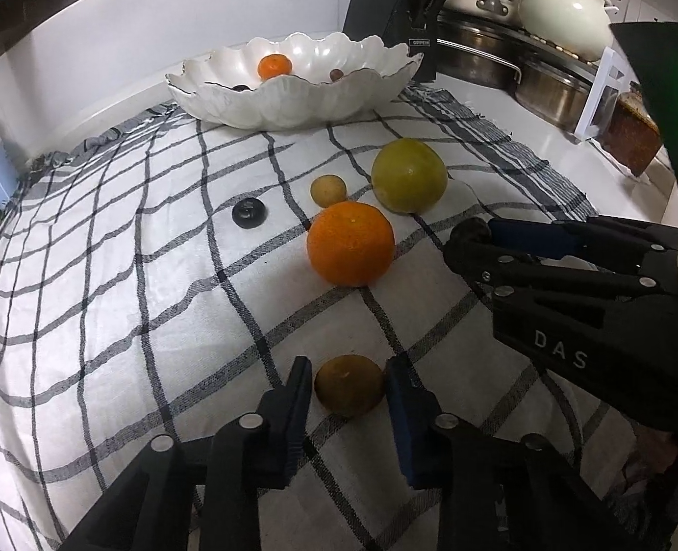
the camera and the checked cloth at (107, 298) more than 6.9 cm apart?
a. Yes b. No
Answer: a. Yes
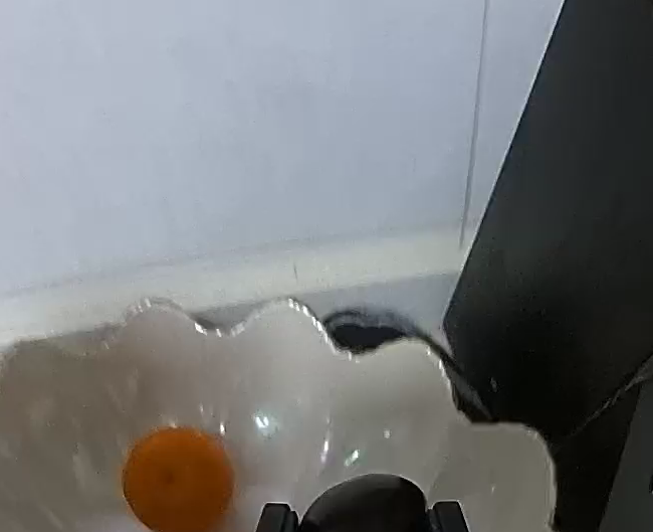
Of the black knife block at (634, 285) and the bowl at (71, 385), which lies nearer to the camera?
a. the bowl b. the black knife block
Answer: b. the black knife block
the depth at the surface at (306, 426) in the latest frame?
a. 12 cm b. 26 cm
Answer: b. 26 cm
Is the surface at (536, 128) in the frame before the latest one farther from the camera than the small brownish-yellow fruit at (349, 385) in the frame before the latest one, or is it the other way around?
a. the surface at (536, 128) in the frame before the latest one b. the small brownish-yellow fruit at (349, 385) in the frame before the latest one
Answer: a. the surface at (536, 128) in the frame before the latest one
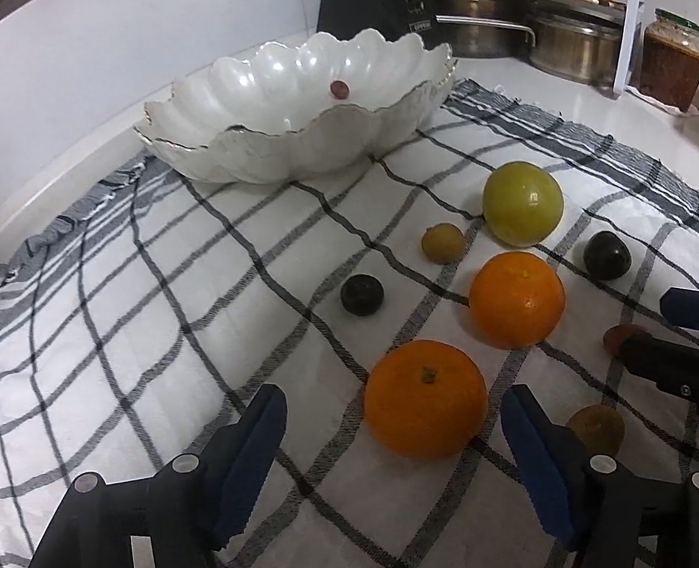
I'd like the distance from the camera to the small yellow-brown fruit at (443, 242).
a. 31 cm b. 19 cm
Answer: b. 19 cm
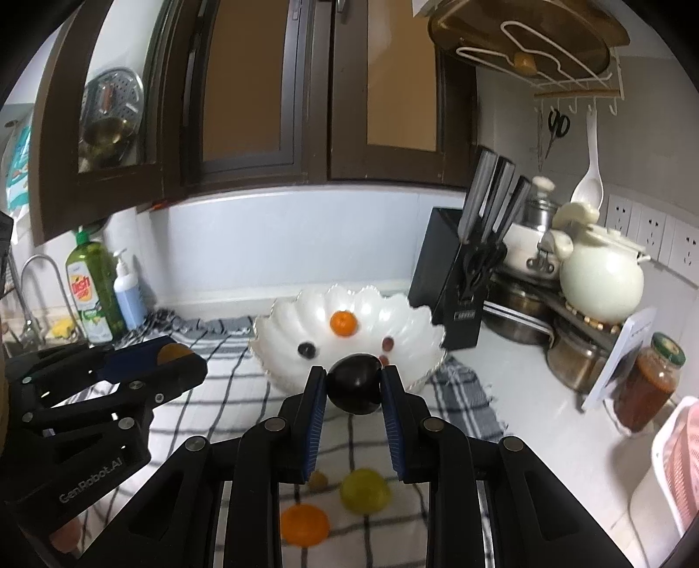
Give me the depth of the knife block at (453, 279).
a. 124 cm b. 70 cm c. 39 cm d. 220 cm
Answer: c. 39 cm
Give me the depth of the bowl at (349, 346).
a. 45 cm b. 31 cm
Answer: a. 45 cm
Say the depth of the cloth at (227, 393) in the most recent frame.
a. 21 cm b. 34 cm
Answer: b. 34 cm
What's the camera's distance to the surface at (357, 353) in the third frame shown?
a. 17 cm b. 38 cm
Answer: a. 17 cm
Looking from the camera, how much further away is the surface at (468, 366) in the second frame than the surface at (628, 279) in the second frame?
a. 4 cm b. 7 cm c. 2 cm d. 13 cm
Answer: d. 13 cm
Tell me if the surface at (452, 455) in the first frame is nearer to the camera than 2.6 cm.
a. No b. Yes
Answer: a. No
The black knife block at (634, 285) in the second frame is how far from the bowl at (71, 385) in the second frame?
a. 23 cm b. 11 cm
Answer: a. 23 cm
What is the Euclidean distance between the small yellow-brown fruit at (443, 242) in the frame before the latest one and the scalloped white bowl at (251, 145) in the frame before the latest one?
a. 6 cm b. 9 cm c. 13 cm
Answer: c. 13 cm
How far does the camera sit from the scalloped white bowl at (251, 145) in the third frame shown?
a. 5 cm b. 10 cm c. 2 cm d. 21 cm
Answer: d. 21 cm
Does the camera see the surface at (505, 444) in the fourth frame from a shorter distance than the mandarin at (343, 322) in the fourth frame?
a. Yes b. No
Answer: a. Yes
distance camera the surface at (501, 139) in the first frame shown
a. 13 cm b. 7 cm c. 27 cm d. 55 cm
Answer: c. 27 cm
